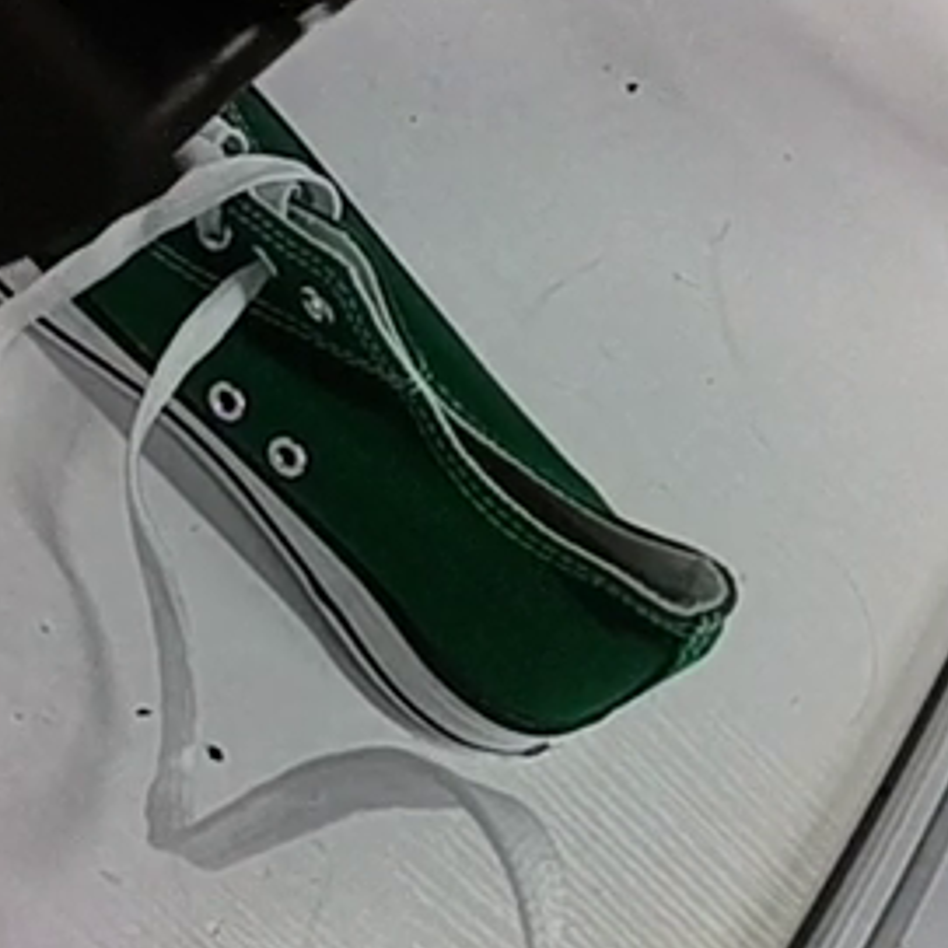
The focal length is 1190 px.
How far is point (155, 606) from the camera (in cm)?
25.3
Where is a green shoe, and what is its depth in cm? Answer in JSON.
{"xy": [498, 606], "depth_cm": 24.1}
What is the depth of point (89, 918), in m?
0.215
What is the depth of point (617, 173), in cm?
39.2
